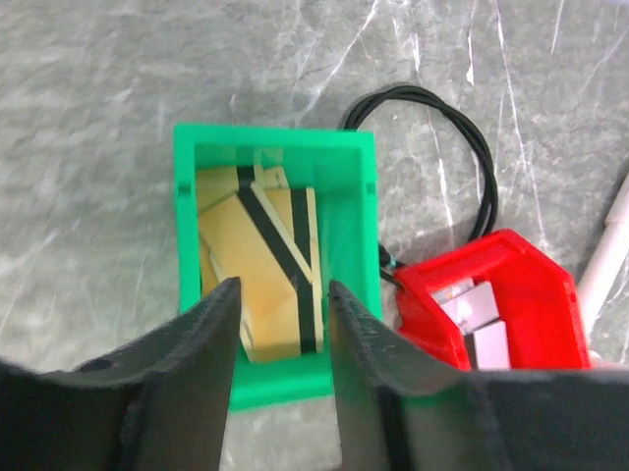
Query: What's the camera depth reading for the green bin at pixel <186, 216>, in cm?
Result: 22.3 centimeters.
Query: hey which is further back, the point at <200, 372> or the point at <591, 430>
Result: The point at <200, 372>.
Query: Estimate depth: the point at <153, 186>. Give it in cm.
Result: 29.0 centimeters.
